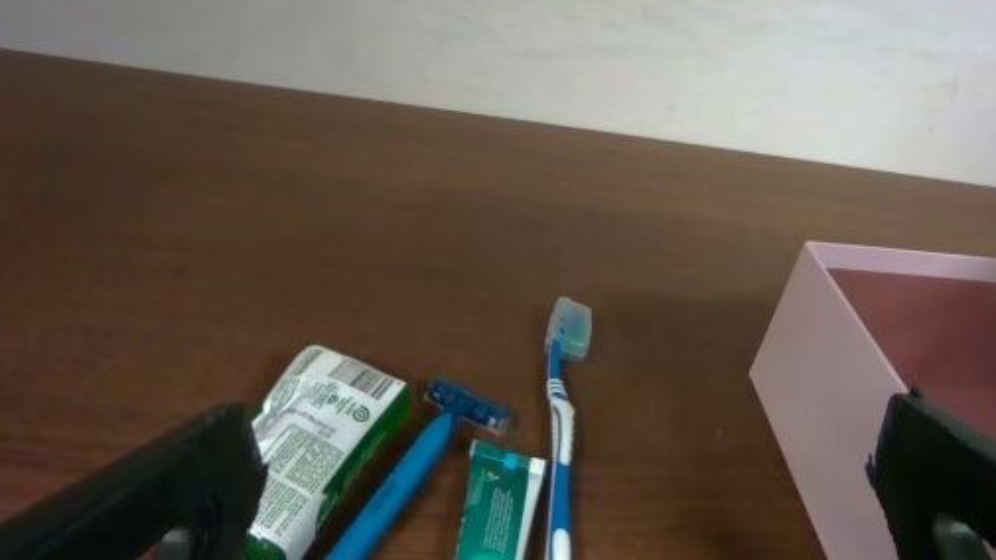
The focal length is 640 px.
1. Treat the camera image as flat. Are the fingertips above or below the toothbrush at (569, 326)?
below
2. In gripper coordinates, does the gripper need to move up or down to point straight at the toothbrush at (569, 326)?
down
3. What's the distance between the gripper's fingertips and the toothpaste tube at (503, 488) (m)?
0.191 meters
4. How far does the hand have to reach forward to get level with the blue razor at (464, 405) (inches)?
6.2 inches
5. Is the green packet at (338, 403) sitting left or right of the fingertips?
left
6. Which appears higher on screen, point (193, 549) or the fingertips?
the fingertips
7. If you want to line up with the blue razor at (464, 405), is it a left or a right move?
left
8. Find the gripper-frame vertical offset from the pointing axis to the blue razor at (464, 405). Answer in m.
down by 0.143 meters
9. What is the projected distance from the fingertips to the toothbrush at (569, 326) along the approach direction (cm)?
22.0 centimeters
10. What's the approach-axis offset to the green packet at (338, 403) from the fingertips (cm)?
12.9 centimeters
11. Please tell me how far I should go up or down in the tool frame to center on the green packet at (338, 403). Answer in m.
down by 0.116 meters
